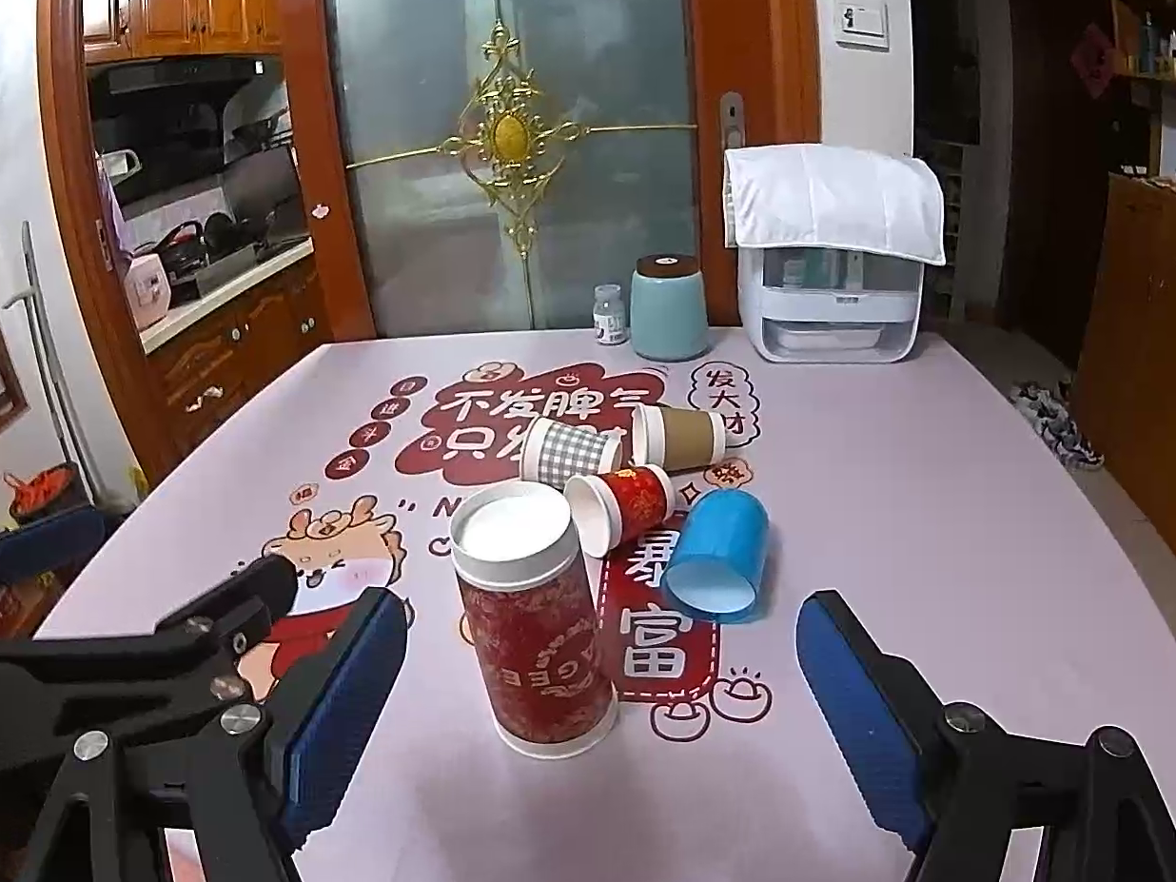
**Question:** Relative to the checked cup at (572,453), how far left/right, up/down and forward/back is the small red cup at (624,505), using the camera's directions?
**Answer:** 0.047 m to the right, 0.043 m down, 0.072 m back

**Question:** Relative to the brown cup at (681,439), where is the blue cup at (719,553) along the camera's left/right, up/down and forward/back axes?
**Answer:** 0.006 m to the right, 0.085 m down, 0.162 m back

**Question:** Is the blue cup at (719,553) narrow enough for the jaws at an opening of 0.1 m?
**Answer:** yes

